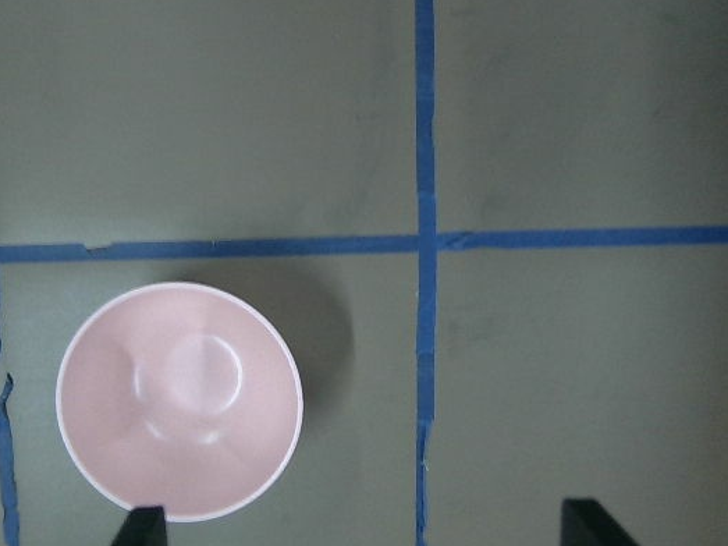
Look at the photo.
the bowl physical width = 0.12 m
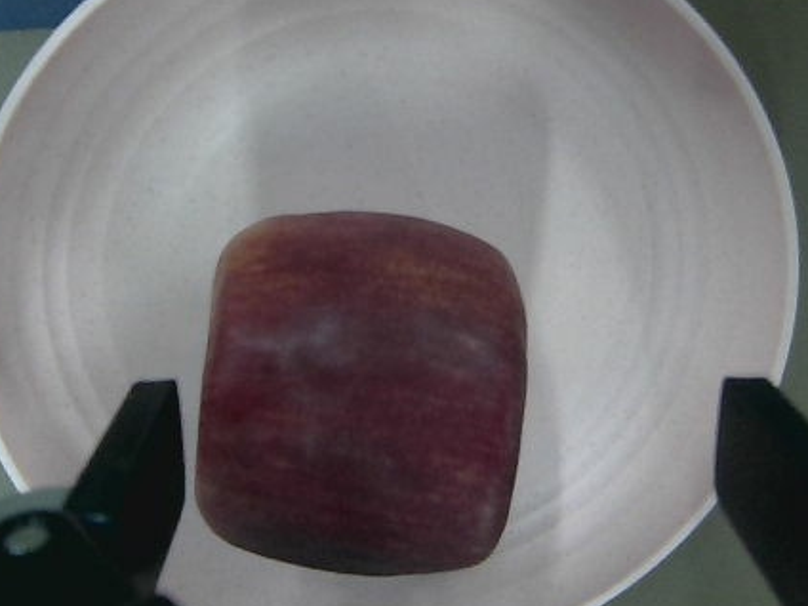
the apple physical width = 0.06 m
